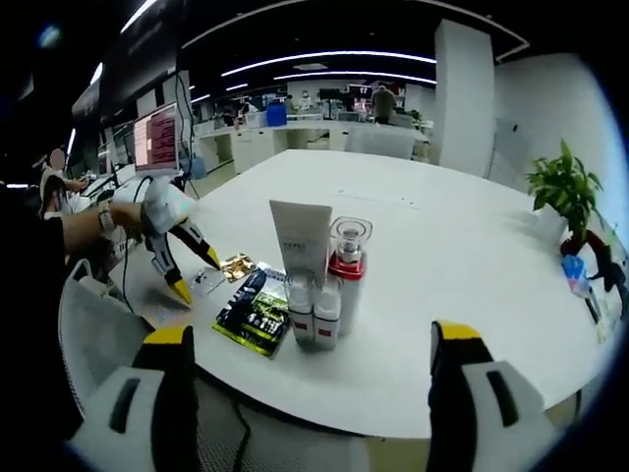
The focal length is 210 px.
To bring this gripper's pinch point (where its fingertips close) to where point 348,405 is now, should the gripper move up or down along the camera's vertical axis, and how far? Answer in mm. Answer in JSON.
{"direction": "down", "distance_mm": 144}

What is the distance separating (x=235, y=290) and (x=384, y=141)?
3.808ft

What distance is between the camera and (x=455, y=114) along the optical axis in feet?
5.683

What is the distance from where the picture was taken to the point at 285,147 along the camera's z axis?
9.392 feet

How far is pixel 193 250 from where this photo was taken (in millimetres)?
347

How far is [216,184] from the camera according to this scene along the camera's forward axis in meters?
2.837

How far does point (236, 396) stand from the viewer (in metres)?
0.198

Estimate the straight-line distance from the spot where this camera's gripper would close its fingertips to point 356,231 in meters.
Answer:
0.087

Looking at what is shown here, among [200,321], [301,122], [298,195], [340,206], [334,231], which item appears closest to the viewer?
[334,231]

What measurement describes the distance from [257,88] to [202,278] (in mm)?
6456

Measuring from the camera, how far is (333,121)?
9.768ft

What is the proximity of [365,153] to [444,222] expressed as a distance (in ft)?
2.705

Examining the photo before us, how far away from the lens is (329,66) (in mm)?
4375

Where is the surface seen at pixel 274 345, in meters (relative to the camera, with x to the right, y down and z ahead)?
(-0.052, 0.150, 0.251)

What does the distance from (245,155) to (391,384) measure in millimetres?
3184

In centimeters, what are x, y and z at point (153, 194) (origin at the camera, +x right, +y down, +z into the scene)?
(-21.9, -5.7, 21.9)

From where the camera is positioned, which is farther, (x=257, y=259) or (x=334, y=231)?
(x=257, y=259)

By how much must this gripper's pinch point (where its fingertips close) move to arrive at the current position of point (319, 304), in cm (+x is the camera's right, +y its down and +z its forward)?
(-0.4, 1.2, 6.6)

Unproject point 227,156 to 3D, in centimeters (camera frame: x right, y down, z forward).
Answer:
(-168.5, -155.8, 364.2)

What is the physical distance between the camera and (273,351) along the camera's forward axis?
24.4cm

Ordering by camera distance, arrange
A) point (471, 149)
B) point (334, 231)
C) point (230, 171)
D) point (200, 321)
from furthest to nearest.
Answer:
point (230, 171), point (471, 149), point (200, 321), point (334, 231)

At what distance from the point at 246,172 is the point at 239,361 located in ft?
2.681

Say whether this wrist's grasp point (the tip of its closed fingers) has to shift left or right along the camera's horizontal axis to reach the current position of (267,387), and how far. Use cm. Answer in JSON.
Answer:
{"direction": "left", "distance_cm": 6.7}

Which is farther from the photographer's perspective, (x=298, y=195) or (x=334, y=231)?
(x=298, y=195)

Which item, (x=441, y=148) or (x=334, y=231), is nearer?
(x=334, y=231)

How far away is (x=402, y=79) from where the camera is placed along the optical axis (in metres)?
4.042
